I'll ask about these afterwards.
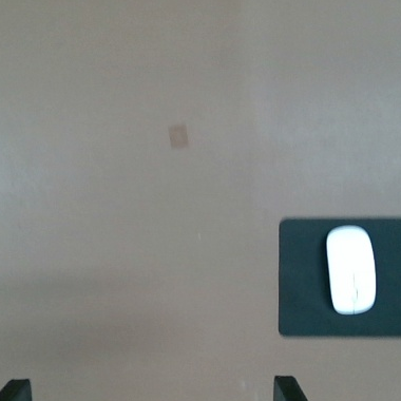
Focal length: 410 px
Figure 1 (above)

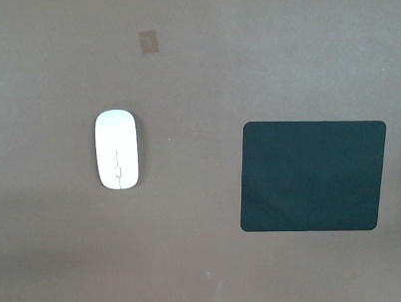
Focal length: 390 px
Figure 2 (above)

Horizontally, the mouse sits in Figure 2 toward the left.
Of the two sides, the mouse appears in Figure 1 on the right.
